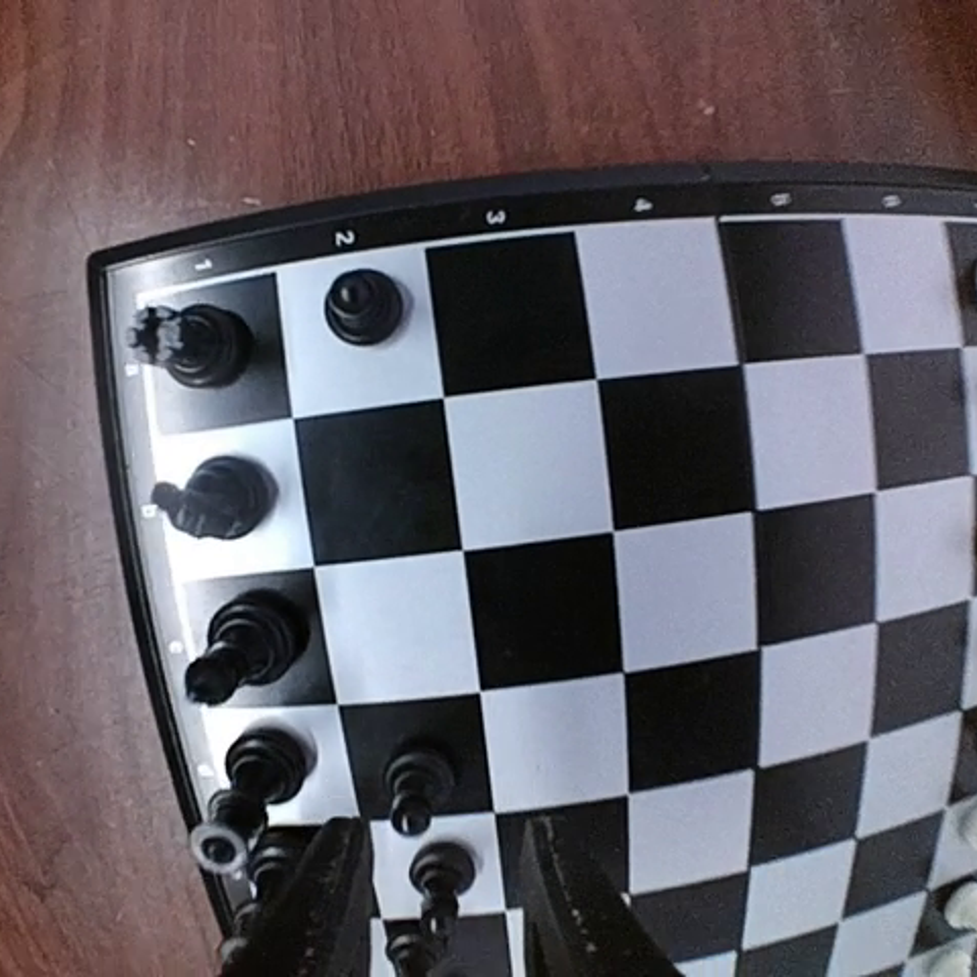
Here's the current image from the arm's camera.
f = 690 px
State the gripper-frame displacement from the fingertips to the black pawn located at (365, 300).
1.6cm left; 6.7cm up; 7.2cm forward
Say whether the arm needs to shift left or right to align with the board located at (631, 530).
Right
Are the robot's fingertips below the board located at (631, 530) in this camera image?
Yes
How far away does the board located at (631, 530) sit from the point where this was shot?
About 14.0cm
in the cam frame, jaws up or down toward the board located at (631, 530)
Up
